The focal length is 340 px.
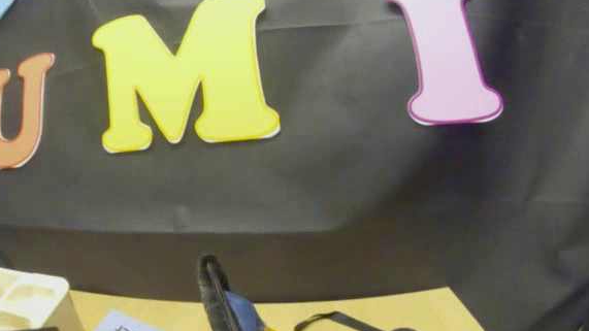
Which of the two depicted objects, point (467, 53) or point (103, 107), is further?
point (103, 107)

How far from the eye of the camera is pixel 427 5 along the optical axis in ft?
1.593

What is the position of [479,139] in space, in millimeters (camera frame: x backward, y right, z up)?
(-518, 316, 59)

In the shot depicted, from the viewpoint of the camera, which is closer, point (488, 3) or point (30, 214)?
point (488, 3)

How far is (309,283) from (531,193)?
1.564 ft

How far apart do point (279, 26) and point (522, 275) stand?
711mm

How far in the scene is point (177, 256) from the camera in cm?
59.5

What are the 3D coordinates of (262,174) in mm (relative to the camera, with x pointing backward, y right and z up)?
(-561, -52, -16)

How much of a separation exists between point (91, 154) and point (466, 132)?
694 mm

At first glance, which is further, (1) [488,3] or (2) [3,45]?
(2) [3,45]

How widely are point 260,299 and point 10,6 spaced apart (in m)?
1.089

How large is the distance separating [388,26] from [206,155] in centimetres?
39.9

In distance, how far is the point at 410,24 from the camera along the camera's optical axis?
0.499 metres

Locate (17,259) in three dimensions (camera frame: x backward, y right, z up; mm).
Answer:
(-638, -725, -259)

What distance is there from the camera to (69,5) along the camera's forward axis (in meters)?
0.575

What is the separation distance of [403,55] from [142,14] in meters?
0.484

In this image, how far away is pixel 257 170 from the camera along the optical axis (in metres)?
0.562

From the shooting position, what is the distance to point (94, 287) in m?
0.639

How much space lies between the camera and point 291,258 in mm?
585

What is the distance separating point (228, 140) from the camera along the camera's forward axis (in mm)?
563

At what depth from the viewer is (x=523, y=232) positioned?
1.781 ft
